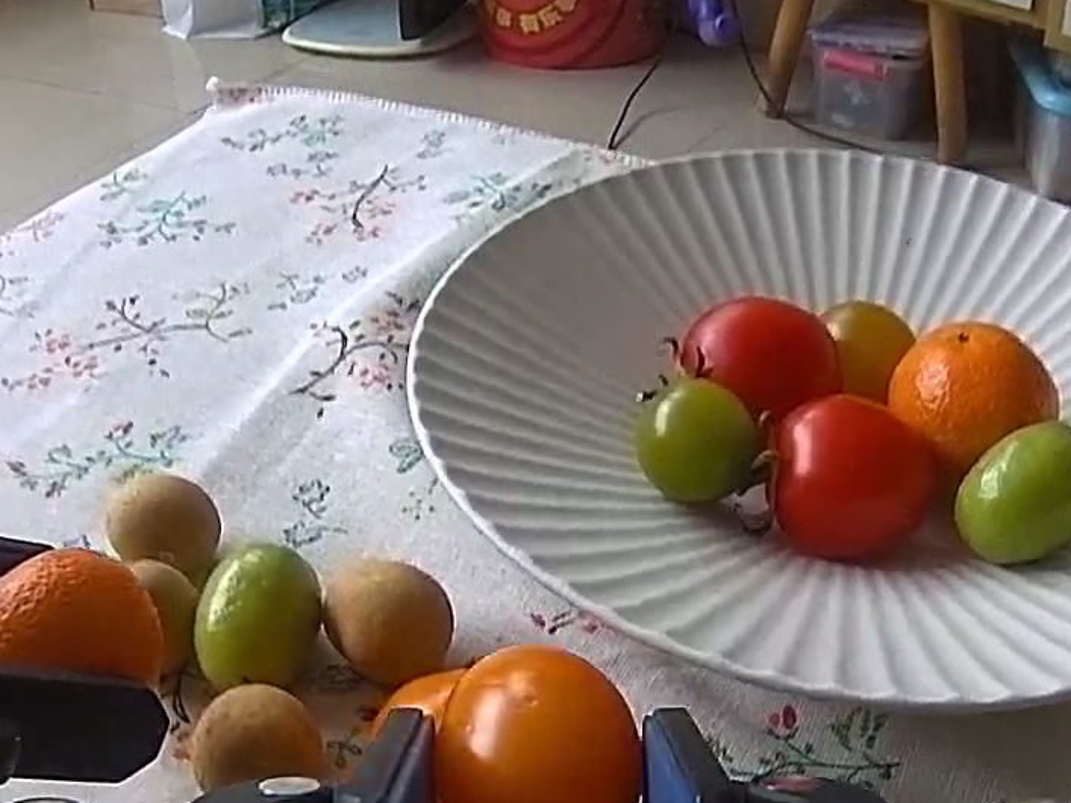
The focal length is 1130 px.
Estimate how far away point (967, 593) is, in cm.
22.0
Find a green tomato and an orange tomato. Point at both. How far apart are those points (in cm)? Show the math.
Green tomato: pixel (693, 438), depth ≈ 23.9 cm
Orange tomato: pixel (541, 767), depth ≈ 13.1 cm
Gap in the image plane ≈ 5.4 cm
Depth gap = 23.9 − 13.1 = 10.8 cm
Total distance = √(gap in the image plane² + depth gap²) = √(5.4² + 10.8²) = 12.1 cm
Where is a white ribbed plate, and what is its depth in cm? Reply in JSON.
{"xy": [541, 337], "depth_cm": 27.8}
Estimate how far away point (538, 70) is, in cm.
132.2
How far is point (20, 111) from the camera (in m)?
1.374
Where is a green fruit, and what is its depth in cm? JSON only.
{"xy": [1038, 487], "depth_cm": 21.3}
